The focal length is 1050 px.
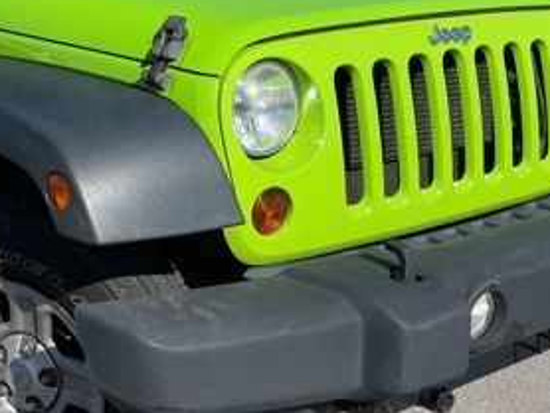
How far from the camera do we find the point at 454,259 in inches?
98.5

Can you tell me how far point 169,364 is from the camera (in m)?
2.06

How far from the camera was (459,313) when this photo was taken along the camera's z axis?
2.31m

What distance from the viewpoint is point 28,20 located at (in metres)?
2.68

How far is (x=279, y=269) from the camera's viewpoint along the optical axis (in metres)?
2.42

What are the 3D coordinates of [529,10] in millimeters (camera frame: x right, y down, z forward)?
(694, -541, 2976)

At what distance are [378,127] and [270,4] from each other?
1.29 ft

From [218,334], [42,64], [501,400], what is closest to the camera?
[218,334]

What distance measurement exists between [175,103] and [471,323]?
828mm

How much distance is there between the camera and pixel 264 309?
2.18 metres

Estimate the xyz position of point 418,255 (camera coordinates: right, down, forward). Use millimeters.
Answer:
(330, 114, 2508)

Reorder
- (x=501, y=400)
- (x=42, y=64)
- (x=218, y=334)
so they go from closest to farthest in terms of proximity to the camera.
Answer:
(x=218, y=334)
(x=42, y=64)
(x=501, y=400)

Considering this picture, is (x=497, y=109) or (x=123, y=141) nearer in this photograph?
(x=123, y=141)

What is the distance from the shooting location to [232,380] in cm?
213

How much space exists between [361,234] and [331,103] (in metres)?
0.33

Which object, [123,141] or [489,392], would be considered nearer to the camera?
[123,141]

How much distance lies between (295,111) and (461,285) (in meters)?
0.53

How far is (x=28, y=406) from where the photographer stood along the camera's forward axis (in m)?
2.68

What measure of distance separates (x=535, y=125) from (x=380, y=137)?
58 centimetres

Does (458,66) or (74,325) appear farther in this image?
(458,66)

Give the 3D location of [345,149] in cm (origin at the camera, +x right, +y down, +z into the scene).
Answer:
(16, -14, 253)

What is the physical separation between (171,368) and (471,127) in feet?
3.64

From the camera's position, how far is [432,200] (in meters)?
2.68
